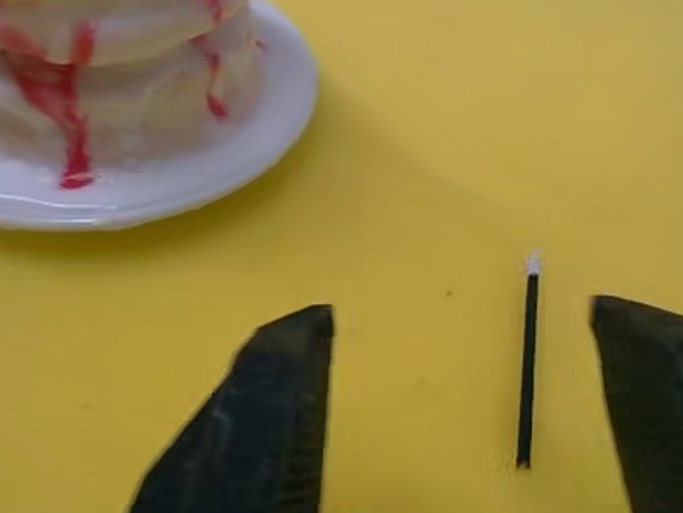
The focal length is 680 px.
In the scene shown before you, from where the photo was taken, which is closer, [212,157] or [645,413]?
[645,413]

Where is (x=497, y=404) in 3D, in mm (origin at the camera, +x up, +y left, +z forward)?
(-32, -34, 146)

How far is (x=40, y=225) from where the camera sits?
158mm

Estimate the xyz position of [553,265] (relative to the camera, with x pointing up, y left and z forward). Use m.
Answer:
(-0.003, -0.056, 0.175)

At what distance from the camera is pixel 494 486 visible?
129mm

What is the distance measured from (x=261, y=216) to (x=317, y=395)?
4.15 inches

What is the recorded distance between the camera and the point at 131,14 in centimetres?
14.5

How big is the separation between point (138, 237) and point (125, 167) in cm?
1.8

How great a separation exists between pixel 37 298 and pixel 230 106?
65mm

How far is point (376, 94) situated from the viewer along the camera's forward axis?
0.218 m

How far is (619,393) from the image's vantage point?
0.282ft

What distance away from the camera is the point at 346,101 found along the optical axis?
0.703 ft

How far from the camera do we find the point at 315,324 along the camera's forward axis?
0.282 ft

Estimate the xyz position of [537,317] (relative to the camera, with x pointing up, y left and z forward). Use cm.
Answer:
(-1.5, -4.8, 16.3)

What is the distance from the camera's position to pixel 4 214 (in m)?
0.158

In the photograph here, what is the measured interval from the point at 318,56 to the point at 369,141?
0.044 metres

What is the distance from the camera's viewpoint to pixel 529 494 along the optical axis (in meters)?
0.128

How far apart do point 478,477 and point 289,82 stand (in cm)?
12.2

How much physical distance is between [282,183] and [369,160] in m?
0.027
